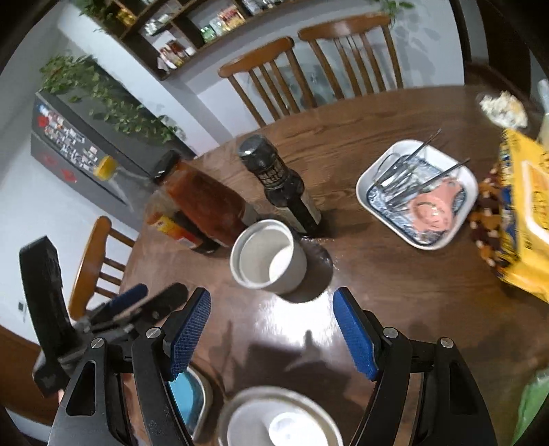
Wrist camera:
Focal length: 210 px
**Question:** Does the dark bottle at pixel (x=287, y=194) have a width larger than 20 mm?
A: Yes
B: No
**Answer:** A

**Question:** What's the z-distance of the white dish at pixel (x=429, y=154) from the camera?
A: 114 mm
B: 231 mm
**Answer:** B

